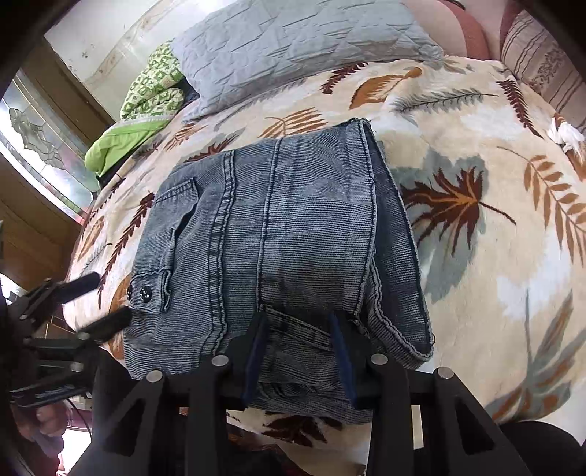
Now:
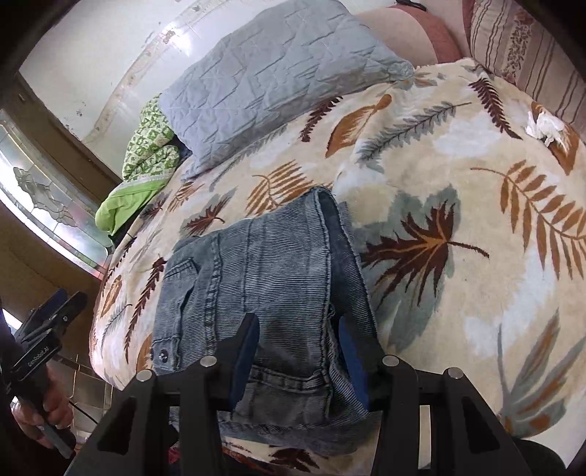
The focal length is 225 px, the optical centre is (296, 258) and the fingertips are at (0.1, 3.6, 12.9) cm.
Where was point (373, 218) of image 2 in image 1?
[408, 163]
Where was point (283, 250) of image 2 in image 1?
[320, 173]
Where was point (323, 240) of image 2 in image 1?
[367, 170]
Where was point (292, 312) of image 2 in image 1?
[329, 245]
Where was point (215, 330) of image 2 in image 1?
[222, 261]
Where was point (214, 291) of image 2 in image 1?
[224, 214]
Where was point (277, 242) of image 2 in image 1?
[313, 164]
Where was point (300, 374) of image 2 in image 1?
[330, 324]
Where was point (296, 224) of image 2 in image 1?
[334, 150]
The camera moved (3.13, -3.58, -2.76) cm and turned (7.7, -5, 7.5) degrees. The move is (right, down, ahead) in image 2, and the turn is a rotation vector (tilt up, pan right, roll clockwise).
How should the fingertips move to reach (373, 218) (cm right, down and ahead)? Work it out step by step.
Same point in image 1: (408, 163)
Lens distortion: too large to triangulate
Estimated depth ≈ 19.2 cm
Right of the camera ≈ 6.9 cm
Down from the camera ≈ -3.6 cm
Offset = (right, down, depth) − fingertips = (6.9, -3.6, 19.2) − (0.1, 3.6, 12.9) = (6.8, -7.2, 6.3) cm
Between the fingers? no
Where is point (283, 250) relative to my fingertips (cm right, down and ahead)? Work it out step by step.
Same point in image 1: (320, 173)
Lens distortion: too large to triangulate
Estimated depth ≈ 17.8 cm
Right of the camera = (x − centre x) × depth ÷ focal length = (283 − 296) × 17.8 ÷ 225 = -1.0 cm
Down from the camera = (y − centre y) × depth ÷ focal length = (250 − 258) × 17.8 ÷ 225 = -0.6 cm
Offset = (right, down, depth) − fingertips = (-1.0, -0.6, 17.8) − (0.1, 3.6, 12.9) = (-1.1, -4.2, 4.9) cm
Between the fingers? no
